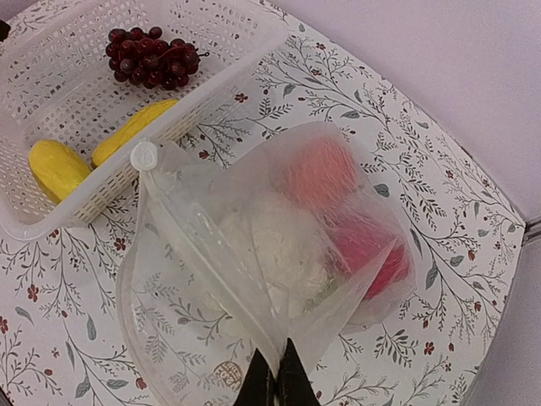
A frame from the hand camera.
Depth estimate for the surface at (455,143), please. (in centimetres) Roughly 41 centimetres from the viewpoint.
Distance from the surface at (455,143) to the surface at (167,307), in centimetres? 49 centimetres
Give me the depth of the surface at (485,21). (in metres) Close to 0.27 metres.
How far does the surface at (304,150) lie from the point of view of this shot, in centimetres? 31 centimetres from the camera.
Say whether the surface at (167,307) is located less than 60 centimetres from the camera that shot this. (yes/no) yes
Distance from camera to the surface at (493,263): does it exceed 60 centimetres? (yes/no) no
